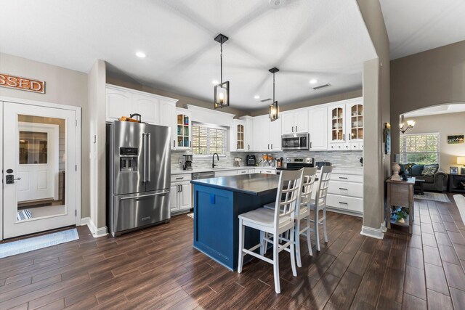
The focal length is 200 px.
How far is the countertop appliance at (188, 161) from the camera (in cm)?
485.2
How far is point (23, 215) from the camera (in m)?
3.090
